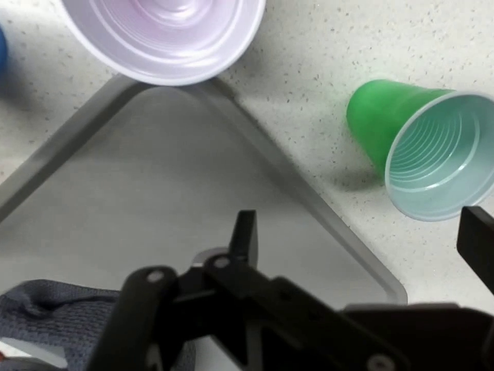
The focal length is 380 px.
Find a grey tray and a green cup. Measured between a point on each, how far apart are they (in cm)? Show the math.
Grey tray: at (125, 197), depth ≈ 32.6 cm
Green cup: at (434, 134), depth ≈ 30.7 cm
Offset across the image ≈ 26.6 cm
Depth offset = 32.6 − 30.7 = 1.9 cm
Straight-line distance = √(offset across the image² + depth offset²) = √(26.6² + 1.9²) = 26.7 cm
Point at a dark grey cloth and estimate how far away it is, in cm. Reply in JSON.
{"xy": [49, 312], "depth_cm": 33.2}
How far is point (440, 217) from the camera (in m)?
0.265
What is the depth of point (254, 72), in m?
0.307
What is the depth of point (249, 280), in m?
0.101
